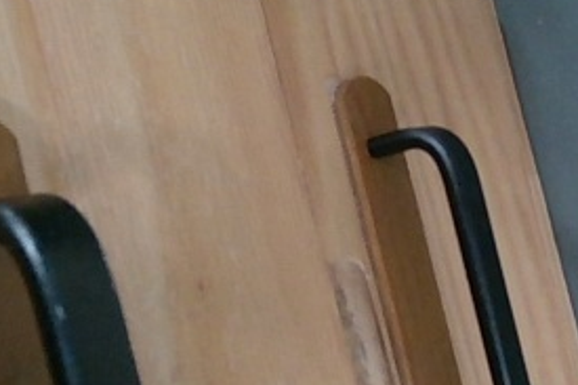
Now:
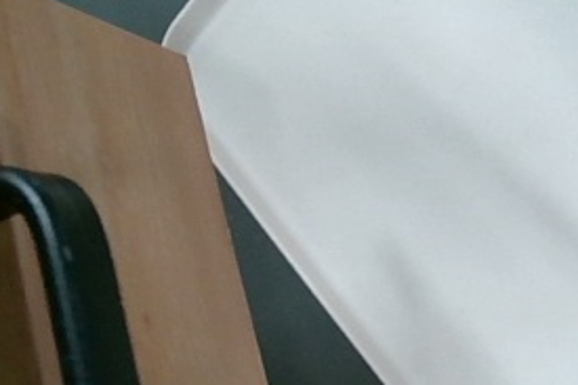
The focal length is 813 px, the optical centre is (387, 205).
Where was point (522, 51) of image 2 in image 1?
out of view
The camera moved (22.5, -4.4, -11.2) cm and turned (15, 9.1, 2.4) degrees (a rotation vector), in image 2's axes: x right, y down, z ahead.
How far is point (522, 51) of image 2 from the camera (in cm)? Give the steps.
In image 1: out of view, so can't triangulate
Estimated depth ≈ 37.9 cm
